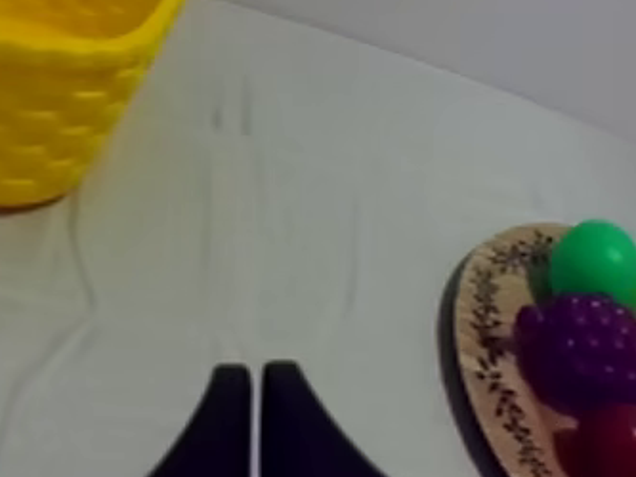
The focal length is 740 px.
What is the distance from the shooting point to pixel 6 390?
297 millimetres

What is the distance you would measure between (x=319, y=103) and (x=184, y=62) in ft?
0.362

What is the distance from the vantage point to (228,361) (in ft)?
1.181

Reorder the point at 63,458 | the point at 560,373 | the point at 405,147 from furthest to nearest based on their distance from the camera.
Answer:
the point at 405,147, the point at 560,373, the point at 63,458

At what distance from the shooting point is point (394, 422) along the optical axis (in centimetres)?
37.4

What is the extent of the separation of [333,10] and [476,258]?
0.299 m

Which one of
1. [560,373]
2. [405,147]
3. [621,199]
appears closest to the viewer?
[560,373]

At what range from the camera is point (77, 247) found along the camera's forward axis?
37.4 centimetres

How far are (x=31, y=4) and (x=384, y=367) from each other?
0.355 m

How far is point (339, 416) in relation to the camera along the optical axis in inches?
14.24

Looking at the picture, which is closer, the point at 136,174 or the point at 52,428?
the point at 52,428

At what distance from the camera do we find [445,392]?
15.85 inches

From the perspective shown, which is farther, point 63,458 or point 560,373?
point 560,373

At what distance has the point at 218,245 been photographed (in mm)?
418

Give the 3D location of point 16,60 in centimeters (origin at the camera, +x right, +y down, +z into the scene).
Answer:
(-12.9, -7.8, 29.4)

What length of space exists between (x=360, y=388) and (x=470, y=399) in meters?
0.064

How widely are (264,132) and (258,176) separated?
5.2 cm

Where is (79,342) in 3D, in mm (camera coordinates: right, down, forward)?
(-111, 49, 332)

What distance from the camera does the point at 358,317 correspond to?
1.381 ft

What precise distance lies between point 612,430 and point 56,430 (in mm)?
279

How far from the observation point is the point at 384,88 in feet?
2.073

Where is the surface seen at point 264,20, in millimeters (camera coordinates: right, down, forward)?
(-46, -198, 648)

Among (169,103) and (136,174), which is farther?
(169,103)
